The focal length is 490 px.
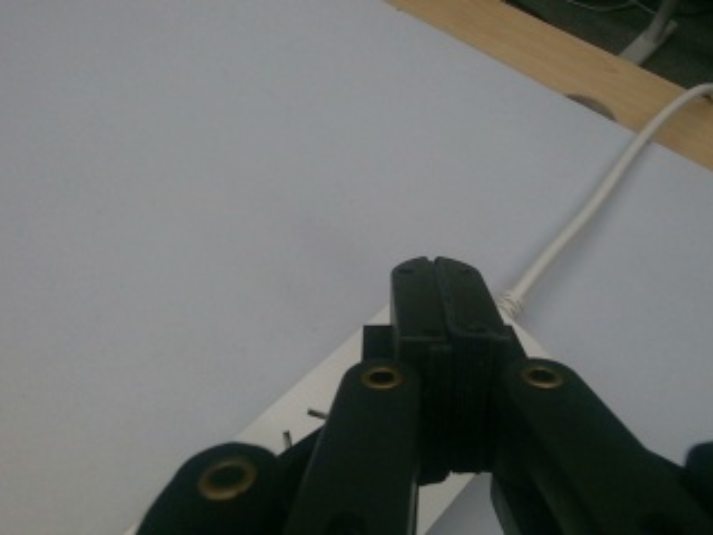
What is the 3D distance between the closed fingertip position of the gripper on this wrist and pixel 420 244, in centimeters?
14.3

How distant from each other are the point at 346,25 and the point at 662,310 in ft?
0.913

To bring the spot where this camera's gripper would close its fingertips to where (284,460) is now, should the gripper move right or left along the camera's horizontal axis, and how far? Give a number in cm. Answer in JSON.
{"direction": "left", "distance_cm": 2.4}

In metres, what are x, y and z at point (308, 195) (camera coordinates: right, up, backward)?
(-0.026, 0.040, -0.267)

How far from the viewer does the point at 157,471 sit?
0.631ft

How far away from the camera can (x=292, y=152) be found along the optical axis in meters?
0.283

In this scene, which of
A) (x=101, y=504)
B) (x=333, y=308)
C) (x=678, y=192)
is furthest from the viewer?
(x=678, y=192)

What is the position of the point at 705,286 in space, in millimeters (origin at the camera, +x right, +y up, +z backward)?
(181, -10, -241)

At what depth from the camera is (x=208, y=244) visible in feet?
0.815

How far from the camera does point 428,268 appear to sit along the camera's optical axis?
110 mm

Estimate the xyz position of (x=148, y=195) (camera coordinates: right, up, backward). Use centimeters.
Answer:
(-11.1, 3.9, -26.4)

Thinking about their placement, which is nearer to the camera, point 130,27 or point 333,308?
point 333,308

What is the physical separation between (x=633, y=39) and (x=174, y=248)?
1.771 metres

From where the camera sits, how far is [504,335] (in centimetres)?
7.8

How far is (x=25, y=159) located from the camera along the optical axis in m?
0.275

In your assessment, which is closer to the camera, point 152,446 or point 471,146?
point 152,446

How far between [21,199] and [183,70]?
127 mm

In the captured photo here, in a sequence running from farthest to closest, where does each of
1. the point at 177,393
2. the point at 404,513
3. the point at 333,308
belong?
the point at 333,308, the point at 177,393, the point at 404,513

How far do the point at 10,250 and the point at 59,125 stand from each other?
0.287ft

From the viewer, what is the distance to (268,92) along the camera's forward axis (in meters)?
0.310

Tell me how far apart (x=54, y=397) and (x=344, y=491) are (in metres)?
0.201

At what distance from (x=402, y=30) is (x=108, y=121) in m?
0.207

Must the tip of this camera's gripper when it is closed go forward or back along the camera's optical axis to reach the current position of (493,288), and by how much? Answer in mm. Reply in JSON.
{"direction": "forward", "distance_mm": 127}

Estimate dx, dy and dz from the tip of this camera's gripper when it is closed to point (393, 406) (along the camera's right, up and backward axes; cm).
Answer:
(-0.9, -1.2, 4.7)

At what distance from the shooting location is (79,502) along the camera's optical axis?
186 mm

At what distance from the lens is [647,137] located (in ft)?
0.943

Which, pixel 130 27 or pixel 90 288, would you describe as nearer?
pixel 90 288
